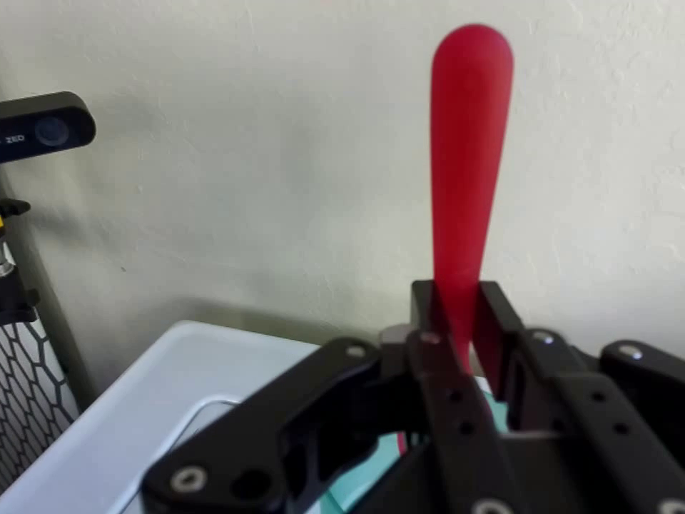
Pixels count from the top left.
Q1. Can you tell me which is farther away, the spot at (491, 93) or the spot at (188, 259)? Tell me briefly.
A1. The spot at (188, 259) is further.

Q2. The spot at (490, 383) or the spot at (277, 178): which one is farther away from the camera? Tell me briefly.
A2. The spot at (277, 178) lies farther out.

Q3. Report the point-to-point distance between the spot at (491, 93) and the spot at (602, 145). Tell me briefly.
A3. Looks like 0.316 metres.

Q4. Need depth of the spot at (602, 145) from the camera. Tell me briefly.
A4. Depth: 0.380 metres.

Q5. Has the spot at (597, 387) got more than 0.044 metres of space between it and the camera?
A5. yep

